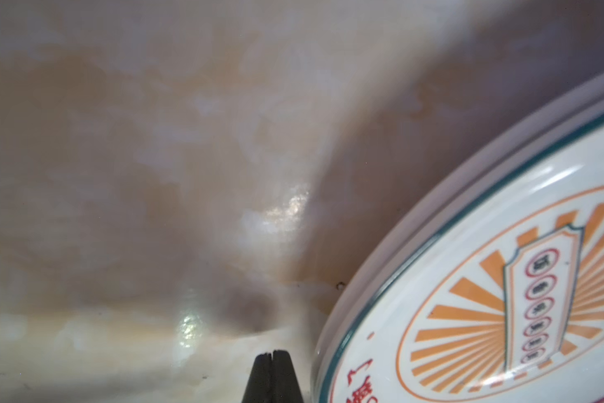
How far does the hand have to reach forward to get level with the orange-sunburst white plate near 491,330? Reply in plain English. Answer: Ignoring sideways offset, the orange-sunburst white plate near 491,330 is ahead of the fingertips along the gripper's axis by 2 cm.
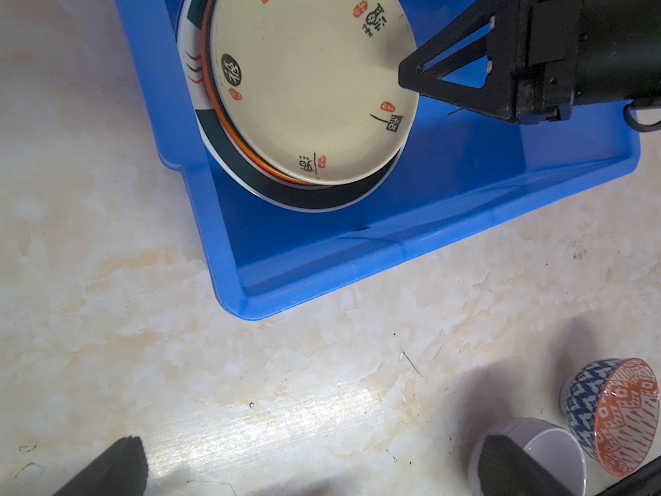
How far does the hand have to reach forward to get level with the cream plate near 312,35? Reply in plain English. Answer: Ignoring sideways offset, the cream plate near 312,35 is ahead of the fingertips along the gripper's axis by 23 cm.
